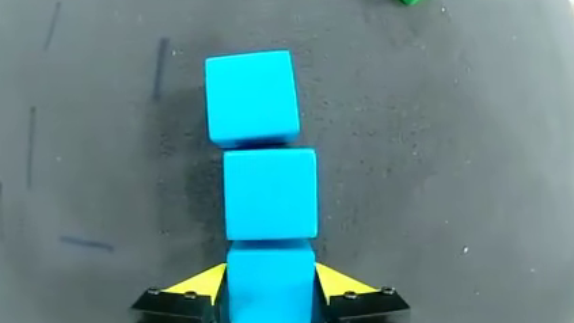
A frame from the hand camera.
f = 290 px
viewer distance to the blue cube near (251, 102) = 9 cm
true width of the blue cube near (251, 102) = 3 cm
